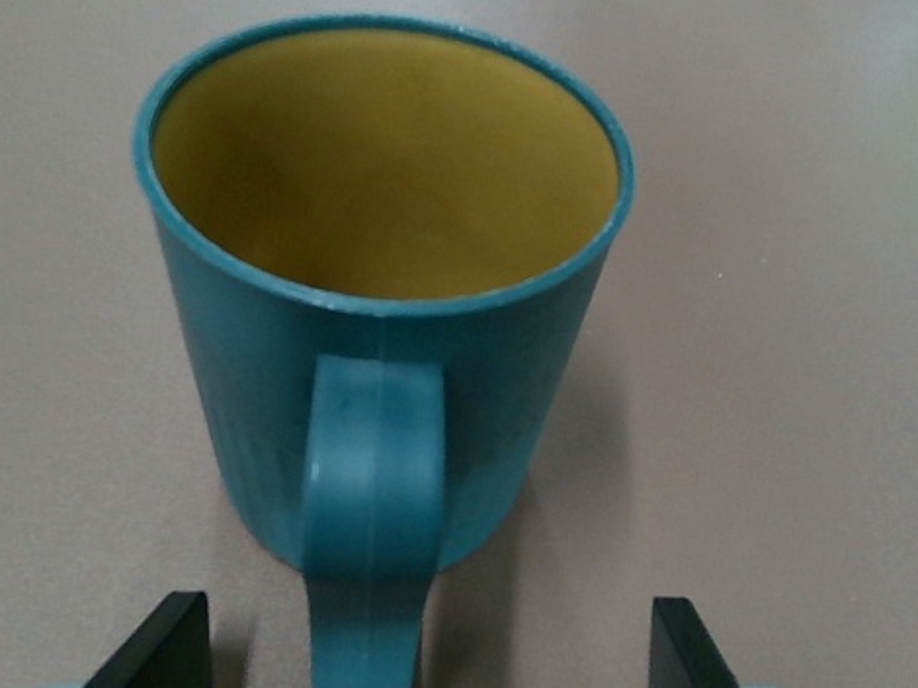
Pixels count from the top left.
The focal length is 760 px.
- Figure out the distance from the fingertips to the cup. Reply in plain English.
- The fingertips are 9.1 cm from the cup.
